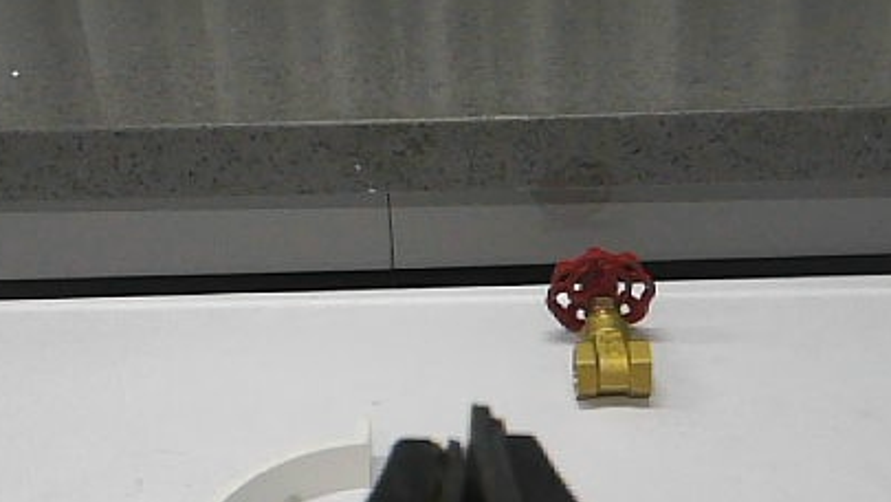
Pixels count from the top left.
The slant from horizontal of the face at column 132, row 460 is 0 deg.
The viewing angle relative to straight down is 66 deg.
